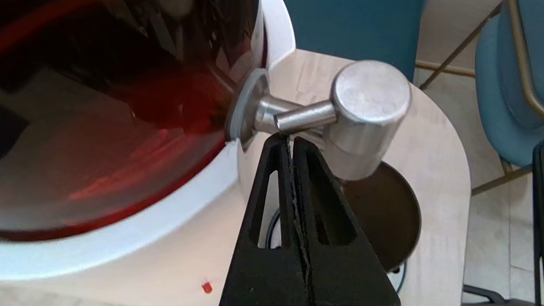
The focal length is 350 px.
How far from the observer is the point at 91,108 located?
93 millimetres

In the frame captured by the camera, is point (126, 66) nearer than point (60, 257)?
Yes

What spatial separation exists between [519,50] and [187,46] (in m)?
0.811

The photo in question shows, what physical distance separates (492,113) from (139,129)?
3.162ft

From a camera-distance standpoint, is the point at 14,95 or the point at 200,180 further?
the point at 200,180

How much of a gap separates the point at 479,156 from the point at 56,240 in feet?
4.329

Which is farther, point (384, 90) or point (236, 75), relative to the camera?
point (236, 75)

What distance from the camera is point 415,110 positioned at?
0.424 meters

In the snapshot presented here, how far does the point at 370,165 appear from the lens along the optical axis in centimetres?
13.0

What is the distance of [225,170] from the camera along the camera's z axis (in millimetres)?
134

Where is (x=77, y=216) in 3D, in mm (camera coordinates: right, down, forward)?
(-70, 23, 121)

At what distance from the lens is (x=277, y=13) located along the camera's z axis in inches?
6.85

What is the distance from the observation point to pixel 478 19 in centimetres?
112.2

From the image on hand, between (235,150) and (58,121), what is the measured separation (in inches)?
2.52

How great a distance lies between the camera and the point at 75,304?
337 millimetres

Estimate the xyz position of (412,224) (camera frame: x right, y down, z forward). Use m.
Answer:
(0.082, 0.042, 0.206)

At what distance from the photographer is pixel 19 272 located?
0.118 metres

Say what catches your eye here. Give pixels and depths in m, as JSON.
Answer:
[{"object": "dispenser tap", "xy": [341, 116], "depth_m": 0.110}]
